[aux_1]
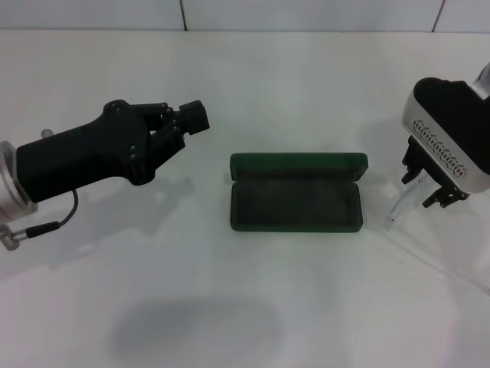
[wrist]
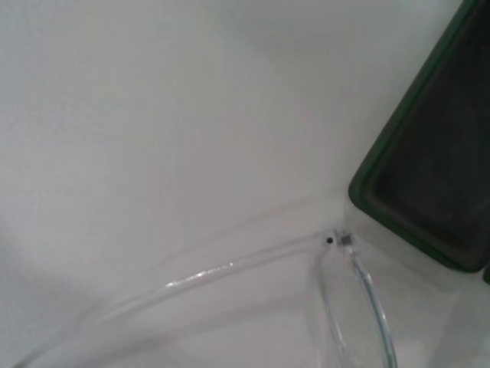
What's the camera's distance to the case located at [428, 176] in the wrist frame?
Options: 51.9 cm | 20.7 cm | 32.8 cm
20.7 cm
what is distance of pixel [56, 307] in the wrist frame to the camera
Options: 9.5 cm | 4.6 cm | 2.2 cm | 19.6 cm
19.6 cm
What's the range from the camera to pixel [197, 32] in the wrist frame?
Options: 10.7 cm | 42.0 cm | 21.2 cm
21.2 cm
